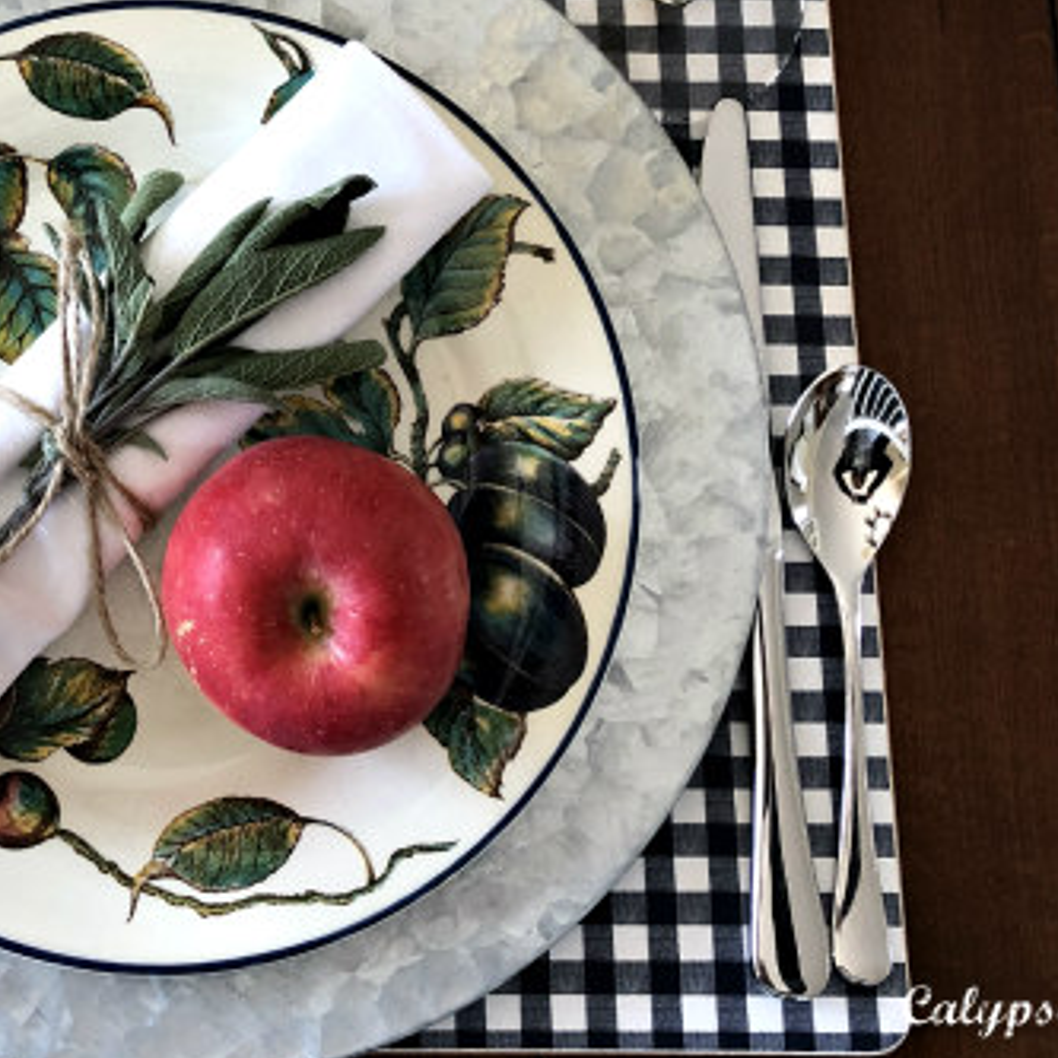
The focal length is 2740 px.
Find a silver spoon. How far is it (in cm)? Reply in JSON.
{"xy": [843, 548], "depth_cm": 76.3}
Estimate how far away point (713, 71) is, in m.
0.80
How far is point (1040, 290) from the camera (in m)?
0.82
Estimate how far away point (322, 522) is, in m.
0.67
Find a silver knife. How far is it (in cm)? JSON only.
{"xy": [767, 646], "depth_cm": 74.7}
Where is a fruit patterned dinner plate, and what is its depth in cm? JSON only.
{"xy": [100, 710], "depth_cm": 72.0}
